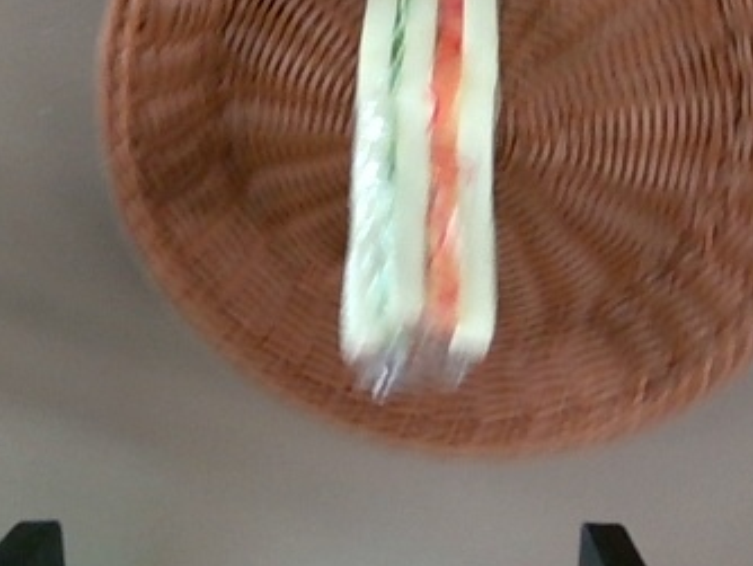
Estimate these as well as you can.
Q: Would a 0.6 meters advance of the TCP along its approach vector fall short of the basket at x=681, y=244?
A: No
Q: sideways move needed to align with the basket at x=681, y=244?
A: Right by 0.142 meters
